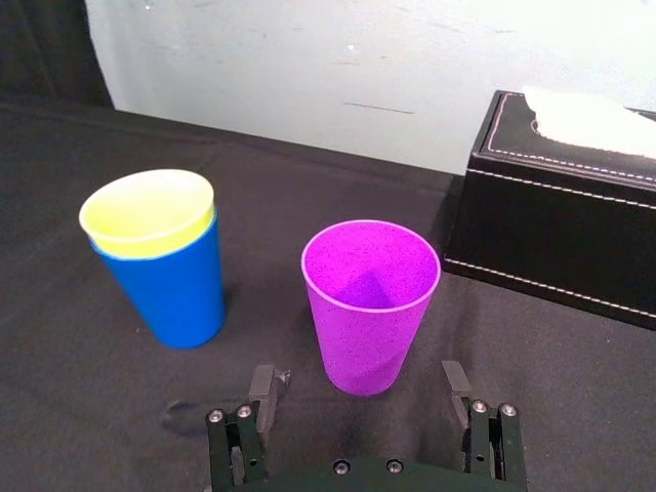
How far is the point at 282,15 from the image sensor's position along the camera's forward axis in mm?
640

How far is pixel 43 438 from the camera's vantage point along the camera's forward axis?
20.3 centimetres

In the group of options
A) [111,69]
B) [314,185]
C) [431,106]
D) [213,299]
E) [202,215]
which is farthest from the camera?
[111,69]

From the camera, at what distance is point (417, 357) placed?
24.3cm

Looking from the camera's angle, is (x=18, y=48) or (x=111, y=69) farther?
(x=111, y=69)

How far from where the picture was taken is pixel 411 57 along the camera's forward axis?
599mm

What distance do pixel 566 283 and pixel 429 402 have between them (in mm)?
126

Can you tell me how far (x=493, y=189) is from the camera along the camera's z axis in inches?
9.68

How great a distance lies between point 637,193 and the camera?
8.46 inches

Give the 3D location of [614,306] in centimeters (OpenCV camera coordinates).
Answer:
(18.4, 3.6, 26.1)

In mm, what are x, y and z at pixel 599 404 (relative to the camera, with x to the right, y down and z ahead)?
(147, 84, 220)

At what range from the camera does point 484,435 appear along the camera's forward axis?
143 millimetres

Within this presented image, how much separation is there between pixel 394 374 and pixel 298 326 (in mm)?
73

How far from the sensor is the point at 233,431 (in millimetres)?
149

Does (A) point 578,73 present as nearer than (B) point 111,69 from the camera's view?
Yes

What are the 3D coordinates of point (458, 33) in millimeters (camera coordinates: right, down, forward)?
(175, -304, 554)

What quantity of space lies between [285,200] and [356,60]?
0.374m

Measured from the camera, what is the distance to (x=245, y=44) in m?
0.696

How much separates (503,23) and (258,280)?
48.5cm

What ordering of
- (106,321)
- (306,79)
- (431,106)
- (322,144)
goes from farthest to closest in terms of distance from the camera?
(322,144) → (306,79) → (431,106) → (106,321)

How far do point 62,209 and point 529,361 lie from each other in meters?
0.394

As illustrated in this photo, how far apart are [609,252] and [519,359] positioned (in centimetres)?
8.4

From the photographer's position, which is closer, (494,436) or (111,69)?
(494,436)
